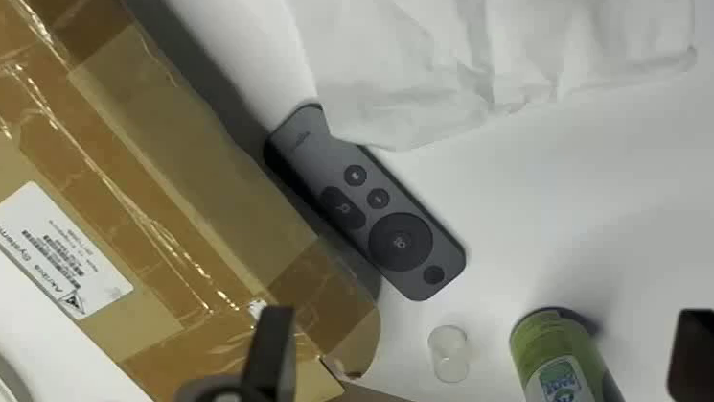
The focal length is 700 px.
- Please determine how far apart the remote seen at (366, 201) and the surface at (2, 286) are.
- 24.3 centimetres
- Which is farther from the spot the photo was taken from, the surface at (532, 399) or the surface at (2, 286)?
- the surface at (2, 286)
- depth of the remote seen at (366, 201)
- 41.5 centimetres
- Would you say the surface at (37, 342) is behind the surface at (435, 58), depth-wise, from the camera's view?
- yes
